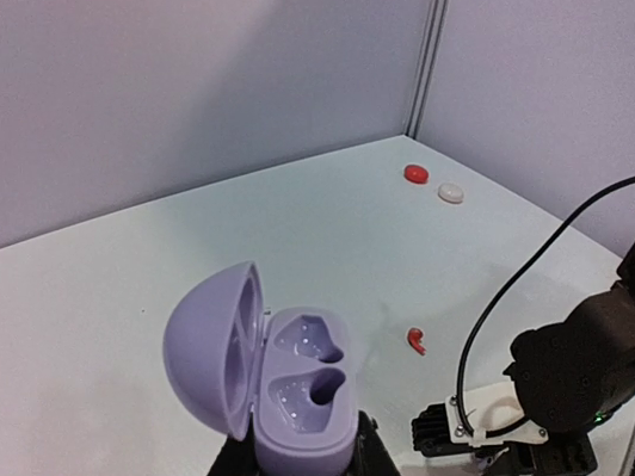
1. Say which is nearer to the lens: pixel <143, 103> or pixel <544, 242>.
Pixel <143, 103>
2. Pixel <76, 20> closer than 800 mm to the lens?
Yes
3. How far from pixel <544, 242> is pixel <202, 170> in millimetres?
599 mm
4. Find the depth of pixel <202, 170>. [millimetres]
634 mm
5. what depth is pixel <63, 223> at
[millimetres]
502 mm
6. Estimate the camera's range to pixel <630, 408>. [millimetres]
374 mm
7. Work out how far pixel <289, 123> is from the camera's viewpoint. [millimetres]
715 mm
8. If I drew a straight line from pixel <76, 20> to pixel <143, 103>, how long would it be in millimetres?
152 mm
